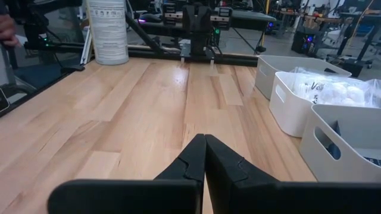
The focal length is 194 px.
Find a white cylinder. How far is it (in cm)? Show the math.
Position in the image: (108, 33)
Opposite edges: (92, 33), (125, 31)
Size in the image = √((125 - 92)² + (33 - 31)²) = 33 px
Actual size ≈ 9.9 cm
Depth = focal length · actual size / size in the image = 194 · 9.9 / 33 = 58.2 cm
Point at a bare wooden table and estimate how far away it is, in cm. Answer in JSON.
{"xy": [131, 113], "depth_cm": 38.9}
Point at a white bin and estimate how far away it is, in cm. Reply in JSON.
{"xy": [292, 113], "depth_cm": 34.2}
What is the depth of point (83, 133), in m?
0.326
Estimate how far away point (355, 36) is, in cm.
415.4
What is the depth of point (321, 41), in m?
4.526
